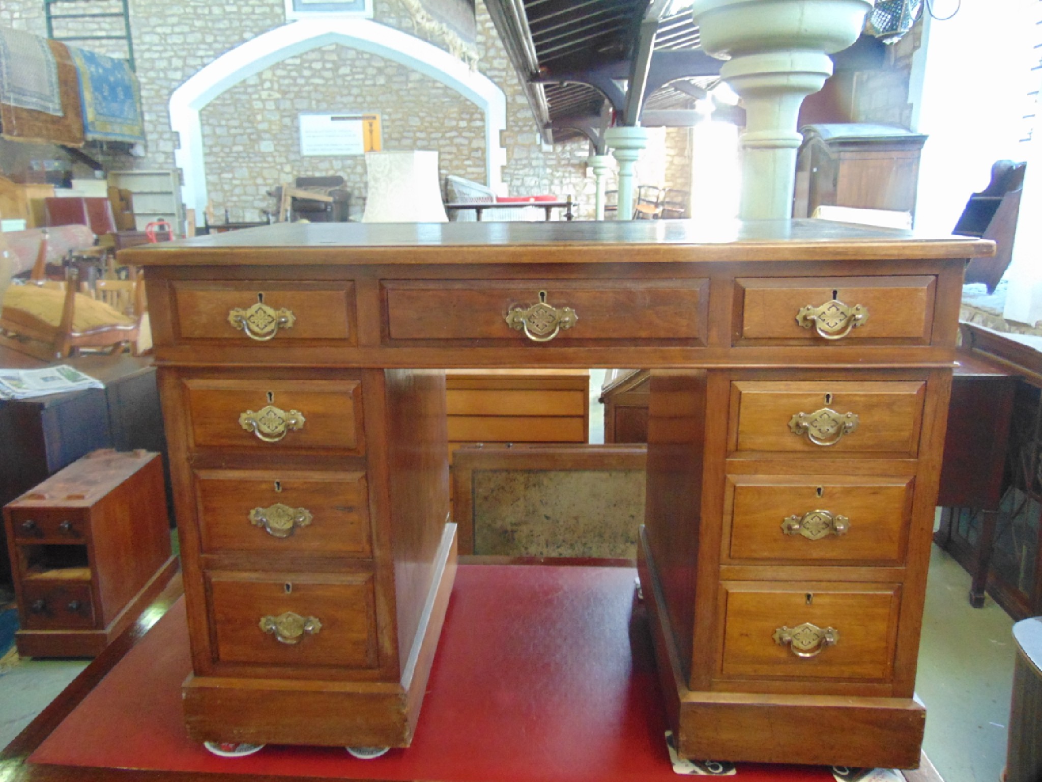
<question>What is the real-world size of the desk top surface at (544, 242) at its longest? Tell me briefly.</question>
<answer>It's 1.19 metres long.</answer>
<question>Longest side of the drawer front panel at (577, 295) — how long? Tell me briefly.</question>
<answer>I'd say 0.44 metres.</answer>
